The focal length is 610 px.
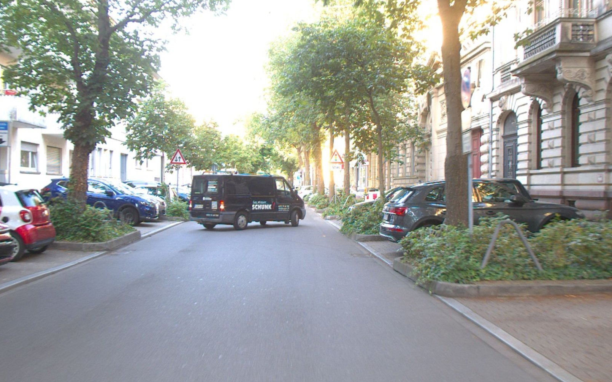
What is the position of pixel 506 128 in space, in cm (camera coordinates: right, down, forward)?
(802, -240, 2483)

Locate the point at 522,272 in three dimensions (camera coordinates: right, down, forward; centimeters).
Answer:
(323, 115, 926)

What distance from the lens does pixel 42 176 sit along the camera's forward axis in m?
28.3

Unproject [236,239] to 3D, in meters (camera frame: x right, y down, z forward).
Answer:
(-2.09, 1.40, 18.43)

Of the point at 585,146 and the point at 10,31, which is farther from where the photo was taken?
the point at 585,146

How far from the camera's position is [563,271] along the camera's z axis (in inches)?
368

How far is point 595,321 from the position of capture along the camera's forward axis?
719cm

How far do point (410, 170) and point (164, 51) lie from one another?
2612 centimetres

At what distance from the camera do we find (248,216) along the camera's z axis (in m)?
22.5

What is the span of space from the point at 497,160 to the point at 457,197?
48.4ft

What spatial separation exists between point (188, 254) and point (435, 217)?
19.0ft

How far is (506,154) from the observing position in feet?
81.4

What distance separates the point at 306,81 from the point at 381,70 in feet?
7.83

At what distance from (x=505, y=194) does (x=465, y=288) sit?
23.0 ft

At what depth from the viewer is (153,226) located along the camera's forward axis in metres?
23.4

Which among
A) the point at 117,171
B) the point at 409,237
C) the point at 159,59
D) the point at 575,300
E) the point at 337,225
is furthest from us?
the point at 117,171

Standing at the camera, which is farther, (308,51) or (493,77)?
(493,77)

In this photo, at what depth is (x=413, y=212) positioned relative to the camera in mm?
13574

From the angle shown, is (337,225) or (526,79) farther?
(337,225)

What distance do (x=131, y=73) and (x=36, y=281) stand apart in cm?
696

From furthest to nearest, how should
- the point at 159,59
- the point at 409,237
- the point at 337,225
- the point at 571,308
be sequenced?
the point at 337,225, the point at 159,59, the point at 409,237, the point at 571,308

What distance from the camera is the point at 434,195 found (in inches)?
544

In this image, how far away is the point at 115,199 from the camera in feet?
73.7
